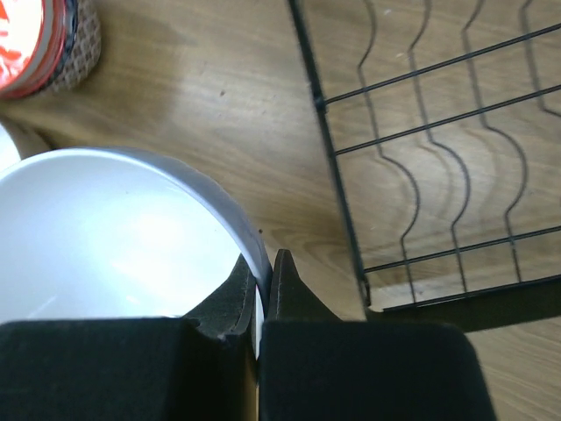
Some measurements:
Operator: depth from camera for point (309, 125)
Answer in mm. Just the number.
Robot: 275
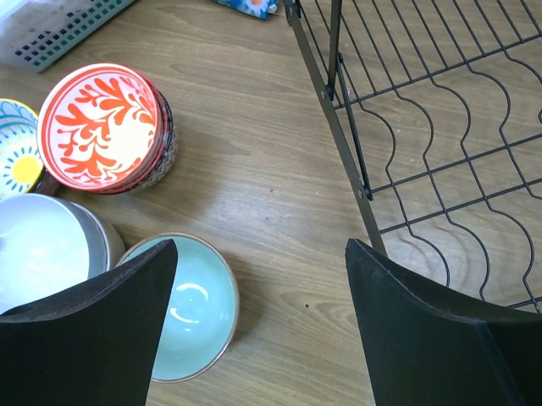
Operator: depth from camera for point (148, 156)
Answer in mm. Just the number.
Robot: 280
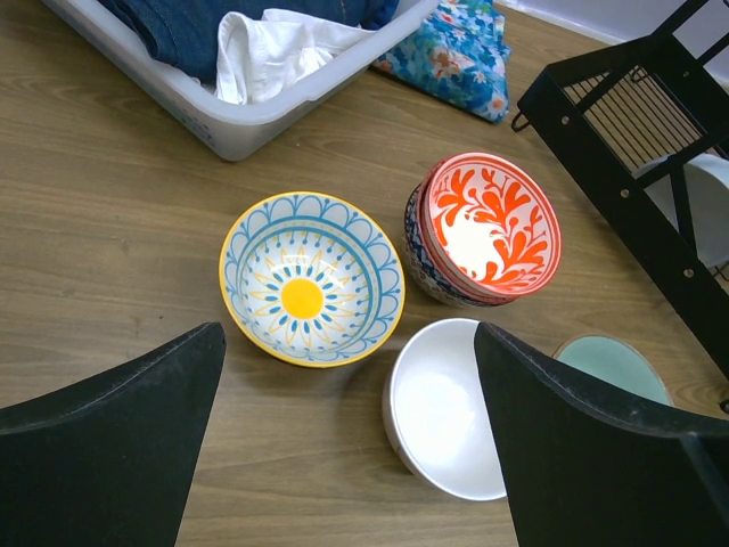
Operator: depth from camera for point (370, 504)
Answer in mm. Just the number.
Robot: 308
